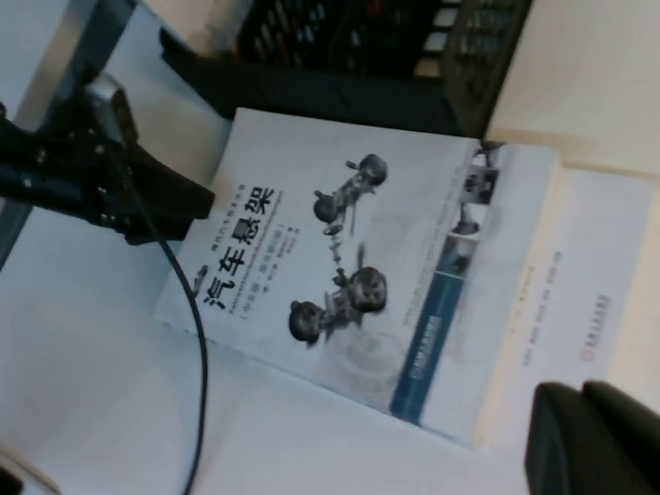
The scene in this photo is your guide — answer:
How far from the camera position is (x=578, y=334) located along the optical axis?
1.231ft

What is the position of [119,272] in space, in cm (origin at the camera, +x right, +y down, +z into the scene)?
(-19.1, 1.1, 57.4)

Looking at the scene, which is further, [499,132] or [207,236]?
[207,236]

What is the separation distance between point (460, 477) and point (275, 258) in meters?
0.203

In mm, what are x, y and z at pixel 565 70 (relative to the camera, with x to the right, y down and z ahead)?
(170, -137, 453)

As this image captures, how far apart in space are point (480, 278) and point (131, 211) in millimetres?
246

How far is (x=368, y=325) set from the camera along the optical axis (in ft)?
1.376

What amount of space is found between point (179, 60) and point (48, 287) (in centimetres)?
26.2

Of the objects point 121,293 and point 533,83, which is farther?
point 121,293

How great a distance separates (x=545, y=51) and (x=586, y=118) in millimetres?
68

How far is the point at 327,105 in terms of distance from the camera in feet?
1.583

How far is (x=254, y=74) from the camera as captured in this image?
1.577 ft

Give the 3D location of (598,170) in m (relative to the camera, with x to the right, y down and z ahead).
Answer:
(0.177, -0.060, 0.414)

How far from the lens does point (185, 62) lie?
502 mm

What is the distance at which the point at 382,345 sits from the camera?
41.0 cm

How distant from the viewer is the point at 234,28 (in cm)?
51.1

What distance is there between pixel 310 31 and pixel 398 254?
24.9cm

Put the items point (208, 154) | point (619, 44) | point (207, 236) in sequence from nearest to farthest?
point (619, 44), point (207, 236), point (208, 154)

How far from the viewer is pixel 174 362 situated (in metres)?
0.510

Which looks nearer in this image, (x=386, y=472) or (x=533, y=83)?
(x=386, y=472)

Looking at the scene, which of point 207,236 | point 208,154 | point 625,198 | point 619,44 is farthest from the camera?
point 208,154

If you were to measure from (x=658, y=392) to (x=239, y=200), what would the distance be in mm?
324

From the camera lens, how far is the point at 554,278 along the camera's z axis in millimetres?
394
